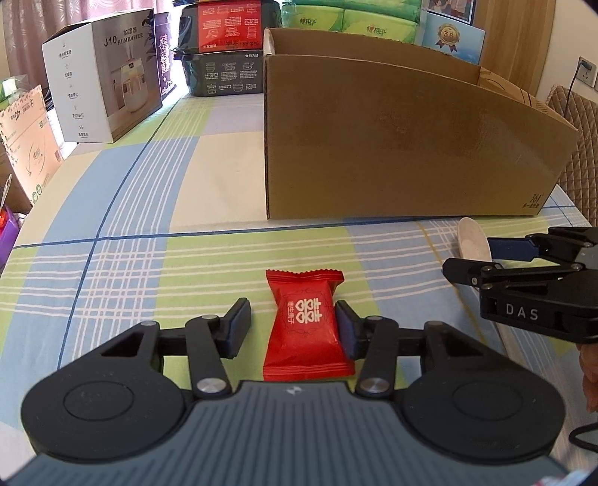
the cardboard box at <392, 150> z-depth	180 millimeters
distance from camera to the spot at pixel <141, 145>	310 millimeters
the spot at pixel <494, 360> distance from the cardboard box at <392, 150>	156 millimeters
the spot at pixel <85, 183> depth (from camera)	254 millimeters
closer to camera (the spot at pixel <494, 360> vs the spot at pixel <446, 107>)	the spot at pixel <494, 360>
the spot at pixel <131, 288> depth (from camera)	172 millimeters
